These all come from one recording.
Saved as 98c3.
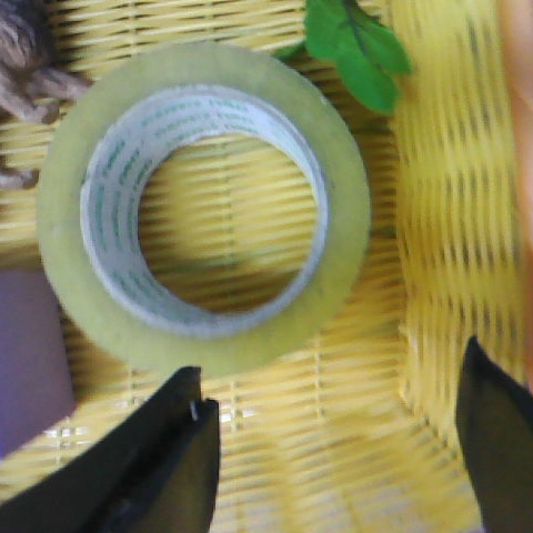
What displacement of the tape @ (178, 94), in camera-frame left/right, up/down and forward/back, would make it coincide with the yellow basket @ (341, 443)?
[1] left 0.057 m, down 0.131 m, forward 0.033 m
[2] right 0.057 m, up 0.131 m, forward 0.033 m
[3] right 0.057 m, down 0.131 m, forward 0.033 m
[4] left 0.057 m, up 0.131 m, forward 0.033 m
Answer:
3
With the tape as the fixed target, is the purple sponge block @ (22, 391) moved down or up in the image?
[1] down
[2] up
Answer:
2
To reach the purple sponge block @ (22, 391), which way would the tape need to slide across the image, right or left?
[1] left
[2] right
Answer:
1
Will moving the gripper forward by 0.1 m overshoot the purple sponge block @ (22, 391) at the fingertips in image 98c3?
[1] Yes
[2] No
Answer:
1
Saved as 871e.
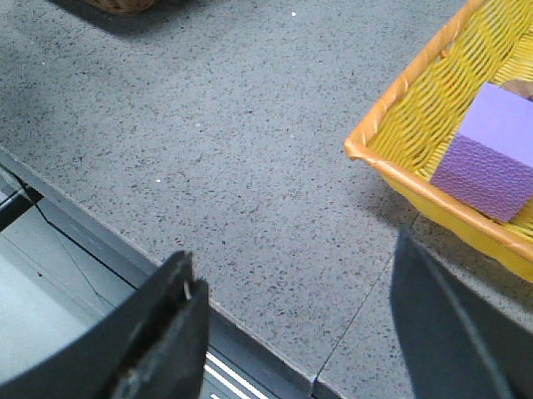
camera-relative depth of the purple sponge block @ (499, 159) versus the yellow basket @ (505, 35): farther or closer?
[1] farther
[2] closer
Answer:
2
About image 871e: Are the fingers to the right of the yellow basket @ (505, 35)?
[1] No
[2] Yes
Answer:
1
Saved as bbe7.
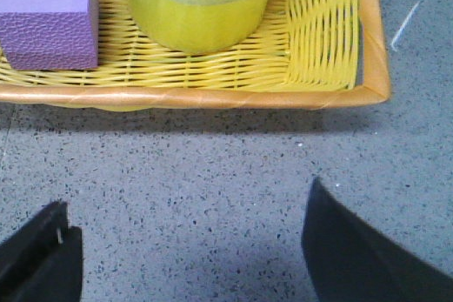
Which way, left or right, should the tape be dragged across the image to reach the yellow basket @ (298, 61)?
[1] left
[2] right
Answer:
2
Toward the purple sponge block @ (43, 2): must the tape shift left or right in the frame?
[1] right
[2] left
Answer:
2
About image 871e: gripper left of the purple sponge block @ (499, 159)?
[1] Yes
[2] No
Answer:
1
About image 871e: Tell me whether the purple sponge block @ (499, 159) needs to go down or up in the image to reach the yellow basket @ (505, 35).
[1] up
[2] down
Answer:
1
